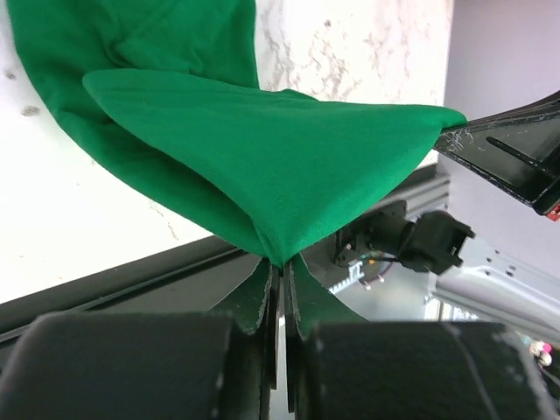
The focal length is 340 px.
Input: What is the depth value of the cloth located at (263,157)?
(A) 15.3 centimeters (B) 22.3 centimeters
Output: (A) 15.3 centimeters
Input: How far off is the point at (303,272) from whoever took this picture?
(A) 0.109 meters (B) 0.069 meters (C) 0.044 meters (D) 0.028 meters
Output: (A) 0.109 meters
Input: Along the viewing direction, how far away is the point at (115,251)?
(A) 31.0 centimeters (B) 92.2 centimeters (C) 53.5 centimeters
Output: (A) 31.0 centimeters
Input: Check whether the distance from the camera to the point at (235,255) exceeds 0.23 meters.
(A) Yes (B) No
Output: (A) Yes
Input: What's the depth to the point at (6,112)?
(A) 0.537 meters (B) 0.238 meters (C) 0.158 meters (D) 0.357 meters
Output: (B) 0.238 meters
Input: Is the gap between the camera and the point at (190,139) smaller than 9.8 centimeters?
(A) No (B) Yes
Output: (A) No
